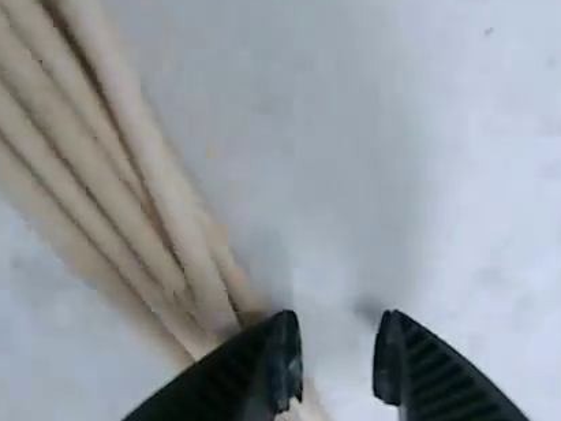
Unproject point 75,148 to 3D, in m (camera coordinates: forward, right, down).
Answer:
(0.123, -0.039, -0.012)

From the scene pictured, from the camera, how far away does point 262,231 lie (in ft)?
0.433

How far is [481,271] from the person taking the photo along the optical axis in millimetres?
133

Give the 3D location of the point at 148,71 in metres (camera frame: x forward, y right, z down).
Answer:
(0.122, -0.025, -0.026)

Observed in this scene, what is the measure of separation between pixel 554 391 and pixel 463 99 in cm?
7.7

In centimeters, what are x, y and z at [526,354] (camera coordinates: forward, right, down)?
(14.0, 5.8, 3.4)

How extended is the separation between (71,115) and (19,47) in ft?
0.047

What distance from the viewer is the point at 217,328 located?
0.137 metres

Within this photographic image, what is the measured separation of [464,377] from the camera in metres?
0.104

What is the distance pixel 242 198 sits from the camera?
130 mm

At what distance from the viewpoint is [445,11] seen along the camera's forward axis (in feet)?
0.378

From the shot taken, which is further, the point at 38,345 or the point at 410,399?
the point at 38,345

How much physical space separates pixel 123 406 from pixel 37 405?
2.0 cm

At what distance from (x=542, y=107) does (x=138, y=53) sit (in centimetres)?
7.9

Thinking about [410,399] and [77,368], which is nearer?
[410,399]

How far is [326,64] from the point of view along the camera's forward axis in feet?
0.392

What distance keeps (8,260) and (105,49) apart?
51mm

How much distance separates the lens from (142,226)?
129mm

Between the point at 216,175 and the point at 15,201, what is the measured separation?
1.59 inches

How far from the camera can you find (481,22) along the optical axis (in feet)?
0.379
